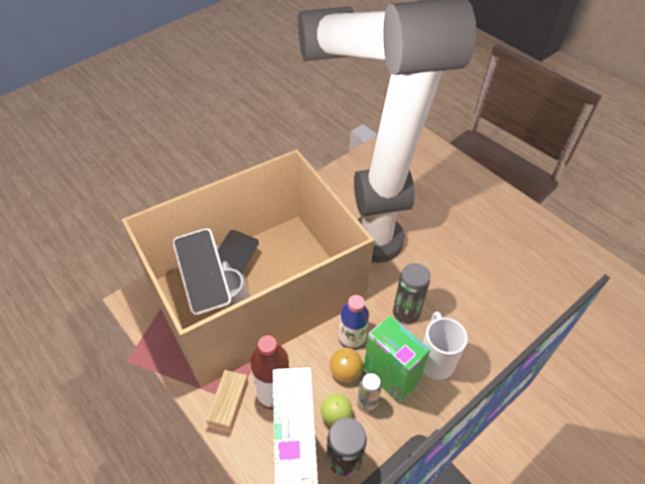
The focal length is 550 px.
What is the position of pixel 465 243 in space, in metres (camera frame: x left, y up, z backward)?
(-0.349, -0.004, -1.339)

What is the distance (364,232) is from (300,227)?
31.9cm

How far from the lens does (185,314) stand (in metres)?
1.201

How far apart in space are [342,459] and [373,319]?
353 mm

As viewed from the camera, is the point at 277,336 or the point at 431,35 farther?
the point at 277,336

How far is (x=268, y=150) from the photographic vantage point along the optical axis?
9.409ft

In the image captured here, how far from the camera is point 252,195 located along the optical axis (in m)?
1.232

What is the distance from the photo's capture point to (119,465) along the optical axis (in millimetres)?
1877

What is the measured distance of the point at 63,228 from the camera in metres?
2.523

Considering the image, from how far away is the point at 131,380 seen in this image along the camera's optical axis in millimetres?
2068

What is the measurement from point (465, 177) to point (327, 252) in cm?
45.9

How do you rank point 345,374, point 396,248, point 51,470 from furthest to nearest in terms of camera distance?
point 51,470 → point 396,248 → point 345,374

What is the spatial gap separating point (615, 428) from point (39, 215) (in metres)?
2.472

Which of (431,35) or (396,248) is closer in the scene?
(431,35)

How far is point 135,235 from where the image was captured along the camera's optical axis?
112.5 centimetres

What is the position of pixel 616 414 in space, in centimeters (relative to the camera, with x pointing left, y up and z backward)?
(-57.8, -34.0, -107.7)

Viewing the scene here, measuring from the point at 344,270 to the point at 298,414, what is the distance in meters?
0.354

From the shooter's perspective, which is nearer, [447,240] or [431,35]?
[431,35]

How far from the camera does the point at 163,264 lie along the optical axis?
123.4 cm

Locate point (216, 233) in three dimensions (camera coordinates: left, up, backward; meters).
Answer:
(0.244, 0.020, -1.257)

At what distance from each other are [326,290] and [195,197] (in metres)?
0.336

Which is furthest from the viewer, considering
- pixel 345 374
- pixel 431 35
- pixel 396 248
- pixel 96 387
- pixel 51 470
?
pixel 96 387

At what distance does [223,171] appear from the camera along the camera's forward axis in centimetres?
276.6
